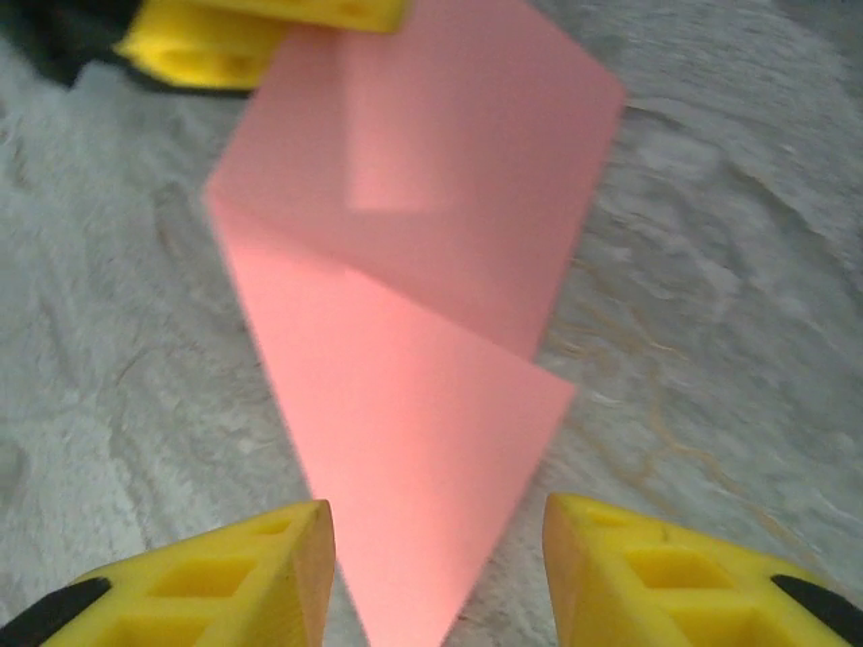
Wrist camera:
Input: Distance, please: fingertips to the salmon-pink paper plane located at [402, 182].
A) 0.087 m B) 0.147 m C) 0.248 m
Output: A
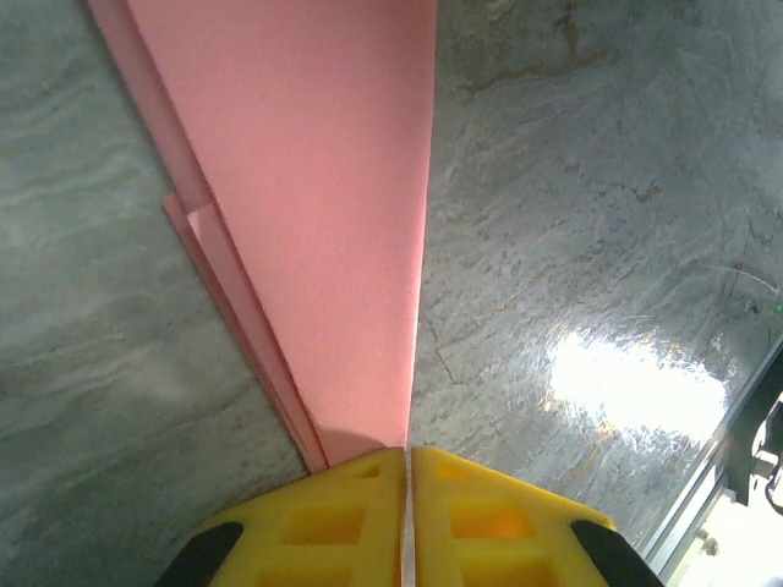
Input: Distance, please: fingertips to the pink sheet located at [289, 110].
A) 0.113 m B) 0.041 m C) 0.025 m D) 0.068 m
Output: D
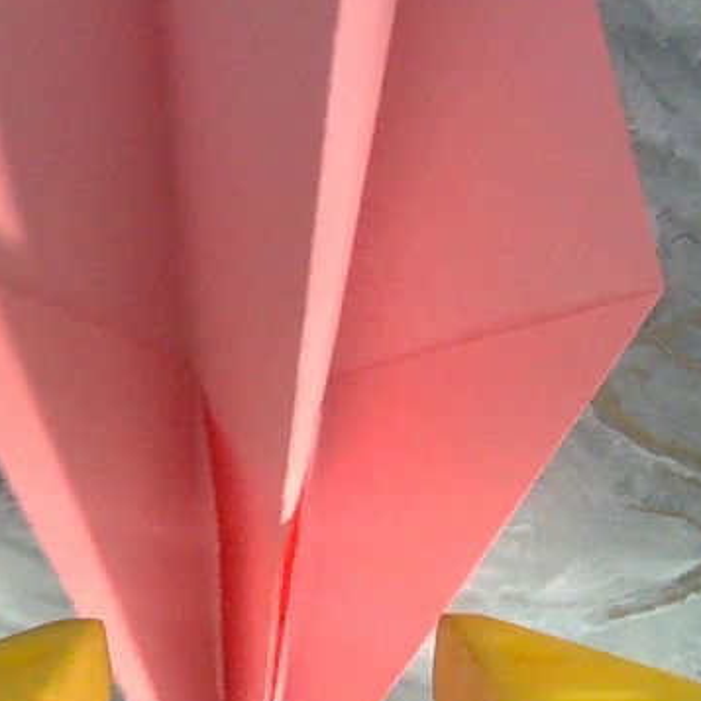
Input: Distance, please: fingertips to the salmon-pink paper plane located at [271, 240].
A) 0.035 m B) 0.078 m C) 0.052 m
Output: C
